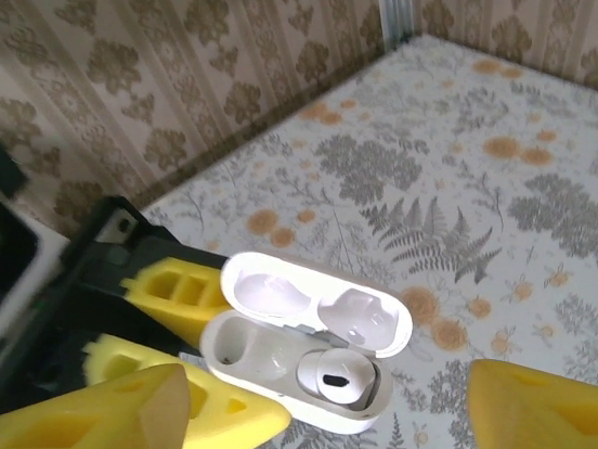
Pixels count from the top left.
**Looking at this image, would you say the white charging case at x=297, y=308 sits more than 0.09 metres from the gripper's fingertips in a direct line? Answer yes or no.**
no

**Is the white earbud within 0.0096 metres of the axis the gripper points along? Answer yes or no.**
no

